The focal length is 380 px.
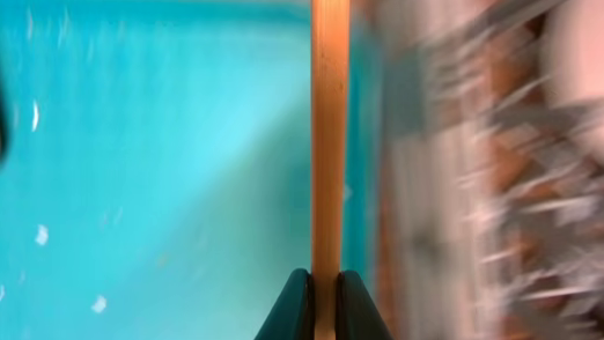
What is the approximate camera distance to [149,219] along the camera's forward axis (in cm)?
22.3

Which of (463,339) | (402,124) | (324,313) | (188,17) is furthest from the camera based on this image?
(188,17)

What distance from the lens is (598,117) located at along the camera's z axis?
15.7cm

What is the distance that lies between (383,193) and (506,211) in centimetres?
7.0

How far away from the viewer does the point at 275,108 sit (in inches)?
8.50

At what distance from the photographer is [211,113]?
0.711 feet

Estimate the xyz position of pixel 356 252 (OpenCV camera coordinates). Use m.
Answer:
(0.032, 0.047, 0.217)

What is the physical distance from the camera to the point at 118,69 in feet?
0.704

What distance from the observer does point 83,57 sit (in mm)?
214

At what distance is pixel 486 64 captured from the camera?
19.4 centimetres

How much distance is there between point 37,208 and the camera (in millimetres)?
223

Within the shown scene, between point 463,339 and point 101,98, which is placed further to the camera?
point 101,98

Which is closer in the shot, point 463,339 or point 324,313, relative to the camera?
point 324,313

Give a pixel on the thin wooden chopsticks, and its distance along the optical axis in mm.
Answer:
(331,120), 67 mm

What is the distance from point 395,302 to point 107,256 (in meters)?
0.171

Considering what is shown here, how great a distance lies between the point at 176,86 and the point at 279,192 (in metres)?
0.084

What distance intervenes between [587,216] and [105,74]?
0.286 meters

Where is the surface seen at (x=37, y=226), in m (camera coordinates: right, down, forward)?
(-0.151, 0.032, 0.224)
